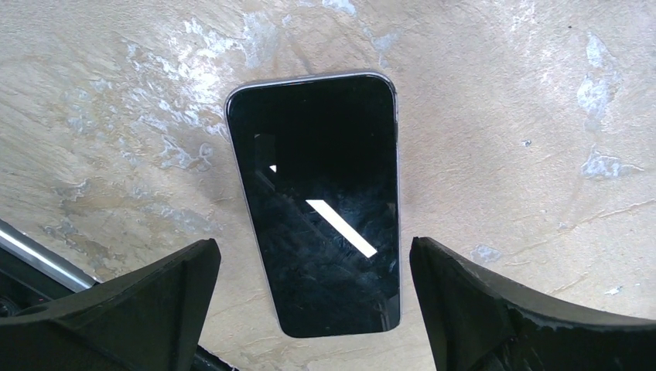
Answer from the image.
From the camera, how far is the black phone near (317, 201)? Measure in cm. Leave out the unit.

15.4

